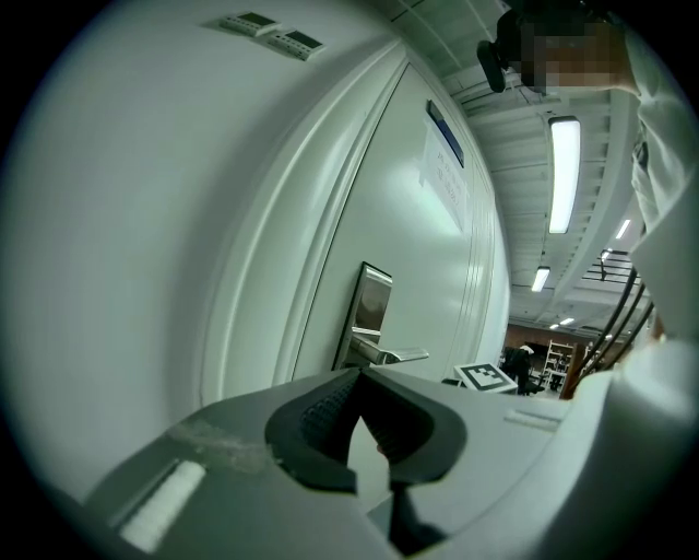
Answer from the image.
Comparing point column 276, row 242 and the lock plate @ column 371, row 312, the more distant object is the lock plate @ column 371, row 312.
Comparing point column 476, row 174 and point column 362, row 256, the more distant object is point column 476, row 174.
Comparing point column 287, row 308 and point column 272, row 179, the more distant object is point column 287, row 308.
Comparing point column 275, row 245 and point column 321, row 247, the more distant object is point column 321, row 247.
Going straight from the lock plate @ column 371, row 312 to point column 476, row 174 covers 94.9 centimeters.
The actual distance between point column 272, row 179 and point column 287, row 308 is close to 14.2 centimeters.
